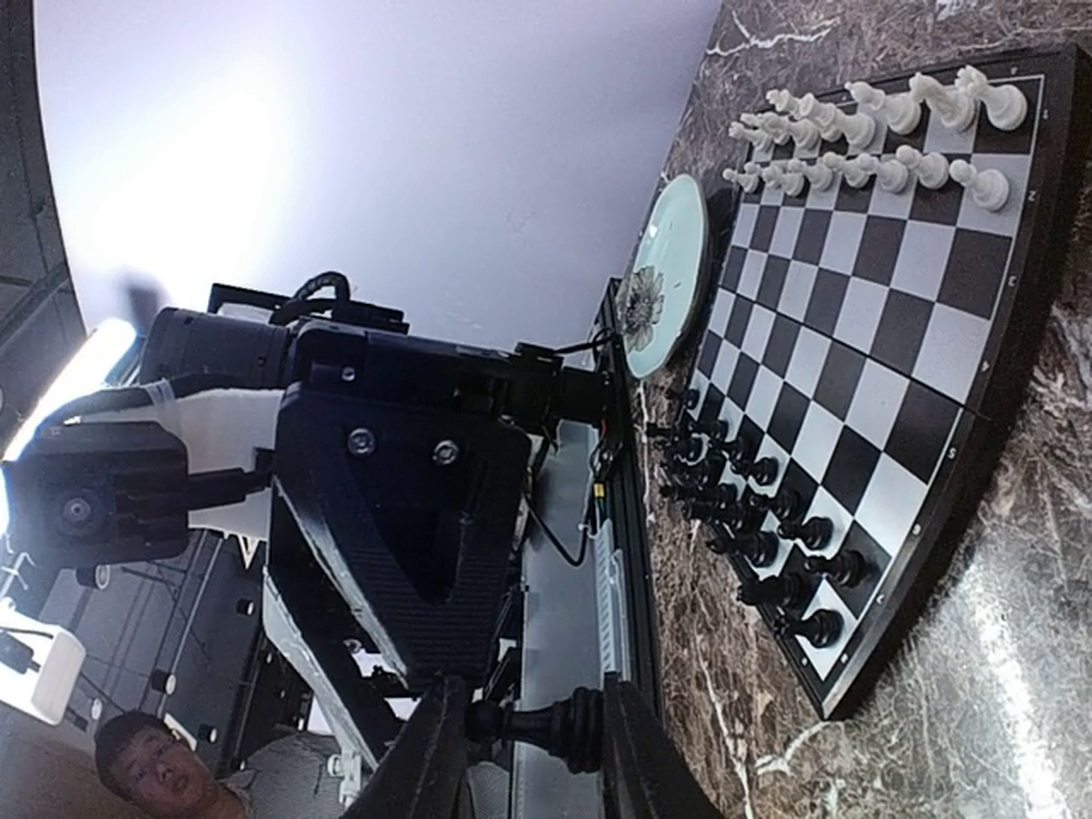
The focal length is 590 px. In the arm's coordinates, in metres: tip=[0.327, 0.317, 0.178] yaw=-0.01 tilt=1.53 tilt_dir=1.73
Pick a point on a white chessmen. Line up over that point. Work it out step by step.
White chessmen: at (987, 186)
Where the gripper would land: (537, 708)
Gap right in the image ≈ 0.111 m
Gap up in the image ≈ 0.127 m
Image right, in the arm's axes = (cos(yaw), sin(yaw)) = (cos(-0.01), sin(-0.01)) = (1.000, -0.010)
Image up, in the arm's axes = (-sin(yaw), cos(yaw)) = (0.010, 1.000)
Move = gap right × image right + gap up × image up = 0.111 × (1.000, -0.010) + 0.127 × (0.010, 1.000) = (0.112, 0.126) m
Target = tip + move = (0.327, 0.317) + (0.112, 0.126) = (0.439, 0.443) m
Distance to move = √(0.112² + 0.126²) = 0.169 m
Lined up already (within 0.02 m)? 0.169 ≥ 0.02, so no
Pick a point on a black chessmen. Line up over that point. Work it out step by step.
Black chessmen: at (821, 630)
Where the gripper would land: (537, 708)
Gap right in the image ≈ -0.069 m, ignoring height (the point only appears right of the landing spot because of the viewpoint)
Gap up in the image ≈ 0.075 m
Image right, in the arm's axes = (cos(yaw), sin(yaw)) = (cos(-0.01), sin(-0.01)) = (1.000, -0.010)
Image up, in the arm's axes = (-sin(yaw), cos(yaw)) = (0.010, 1.000)
Move = gap right × image right + gap up × image up = -0.069 × (1.000, -0.010) + 0.075 × (0.010, 1.000) = (-0.068, 0.076) m
Target = tip + move = (0.327, 0.317) + (-0.068, 0.076) = (0.259, 0.393) m
Distance to move = √((-0.068)² + 0.076²) = 0.102 m
Lined up already (within 0.02 m)? 0.102 ≥ 0.02, so no
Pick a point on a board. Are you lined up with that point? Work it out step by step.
Board: at (877, 316)
Where the gripper would land: (537, 708)
Gap right in the image ≈ 0.038 m
Gap up in the image ≈ 0.162 m
Image right, in the arm's axes = (cos(yaw), sin(yaw)) = (cos(-0.01), sin(-0.01)) = (1.000, -0.010)
Image up, in the arm's axes = (-sin(yaw), cos(yaw)) = (0.010, 1.000)
Move = gap right × image right + gap up × image up = 0.038 × (1.000, -0.010) + 0.162 × (0.010, 1.000) = (0.040, 0.162) m
Target = tip + move = (0.327, 0.317) + (0.040, 0.162) = (0.367, 0.479) m
Distance to move = √(0.040² + 0.162²) = 0.167 m
Lined up (within 0.02 m)? 0.167 ≥ 0.02, so no
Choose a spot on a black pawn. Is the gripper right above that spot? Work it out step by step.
Black pawn: at (843, 567)
Where the gripper would land: (537, 708)
Gap right in the image ≈ -0.043 m, ignoring height (the point only appears right of the landing spot because of the viewpoint)
Gap up in the image ≈ 0.090 m
Image right, in the arm's axes = (cos(yaw), sin(yaw)) = (cos(-0.01), sin(-0.01)) = (1.000, -0.010)
Image up, in the arm's axes = (-sin(yaw), cos(yaw)) = (0.010, 1.000)
Move = gap right × image right + gap up × image up = -0.043 × (1.000, -0.010) + 0.090 × (0.010, 1.000) = (-0.042, 0.090) m
Target = tip + move = (0.327, 0.317) + (-0.042, 0.090) = (0.285, 0.407) m
Distance to move = √((-0.042)² + 0.090²) = 0.099 m
Lined up (within 0.02 m)? 0.099 ≥ 0.02, so no
